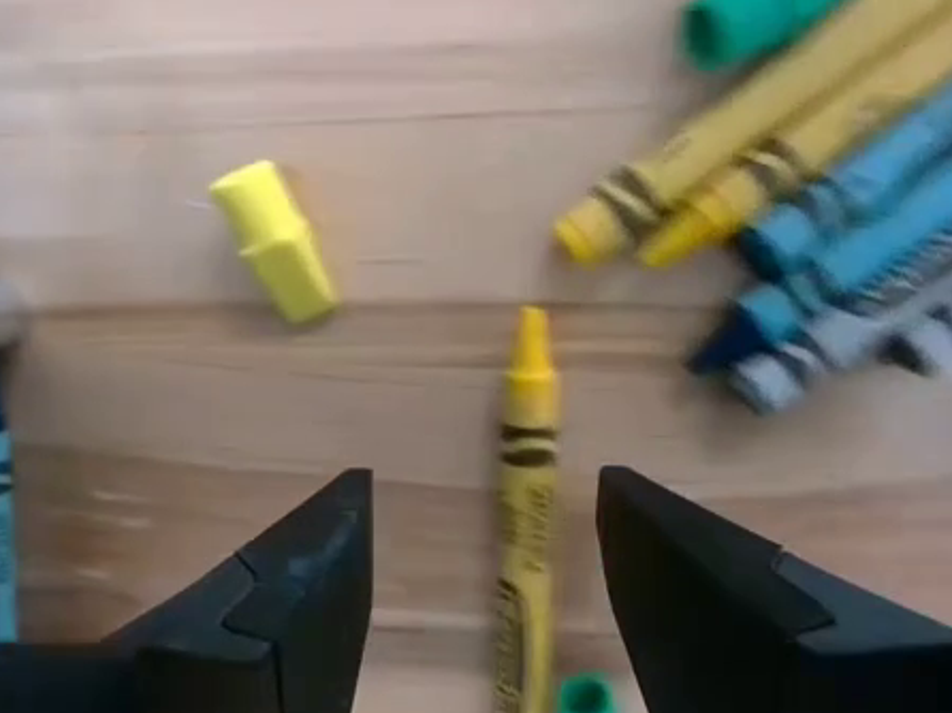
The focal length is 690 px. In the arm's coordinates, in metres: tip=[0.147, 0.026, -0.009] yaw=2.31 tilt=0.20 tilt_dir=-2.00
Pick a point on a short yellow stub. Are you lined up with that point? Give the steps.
Short yellow stub: pixel (276, 238)
Spot straight below the gripper: (493, 499)
Error right in the picture ~ -0.033 m
Error up in the picture ~ 0.041 m
Picture right, in the arm's axes = (cos(yaw), sin(yaw)) = (cos(2.31), sin(2.31)) = (-0.674, 0.739)
Picture up, in the arm's axes = (-sin(yaw), cos(yaw)) = (-0.739, -0.674)
Move = error right * picture right + error up * picture up = -0.033 * (-0.674, 0.739) + 0.041 * (-0.739, -0.674) = (-0.008, -0.052) m
New position = tip + move = (0.147, 0.026) + (-0.008, -0.052) = (0.139, -0.026) m
Distance to move = sqrt((-0.008)**2 + (-0.052)**2) = 0.053 m
Lined up (within 0.02 m)? 0.053 >= 0.02, so no
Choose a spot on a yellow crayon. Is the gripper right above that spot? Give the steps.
Yellow crayon: pixel (521, 536)
Spot straight below the gripper: (493, 499)
Error right in the picture ~ 0.005 m
Error up in the picture ~ -0.006 m
Picture right, in the arm's axes = (cos(yaw), sin(yaw)) = (cos(2.31), sin(2.31)) = (-0.674, 0.739)
Picture up, in the arm's axes = (-sin(yaw), cos(yaw)) = (-0.739, -0.674)
Move = error right * picture right + error up * picture up = 0.005 * (-0.674, 0.739) + (-0.006) * (-0.739, -0.674) = (0.001, 0.008) m
New position = tip + move = (0.147, 0.026) + (0.001, 0.008) = (0.148, 0.034) m
Distance to move = sqrt(0.001**2 + 0.008**2) = 0.008 m
Lined up (within 0.02 m)? 0.008 < 0.02, so yes
